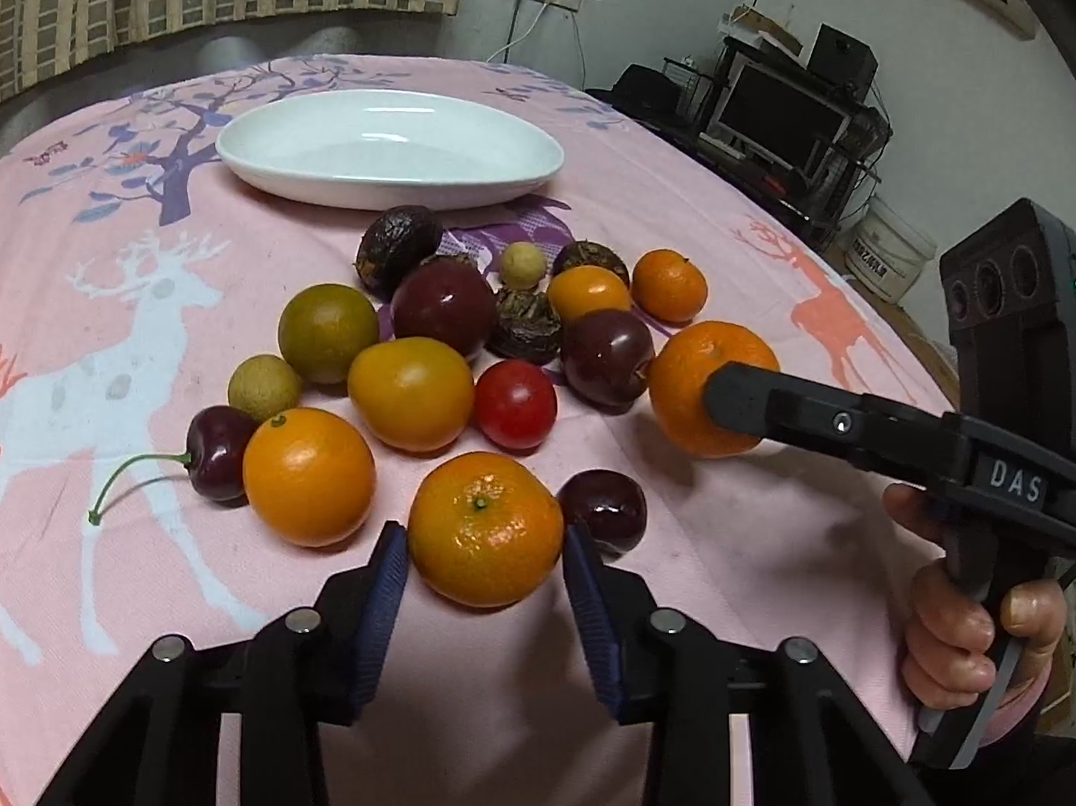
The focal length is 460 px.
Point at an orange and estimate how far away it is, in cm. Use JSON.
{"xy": [483, 525], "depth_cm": 11.1}
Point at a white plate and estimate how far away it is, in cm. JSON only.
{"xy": [350, 148], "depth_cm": 30.4}
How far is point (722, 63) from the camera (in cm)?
106.4
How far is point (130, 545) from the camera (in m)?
0.110
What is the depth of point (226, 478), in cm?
11.9
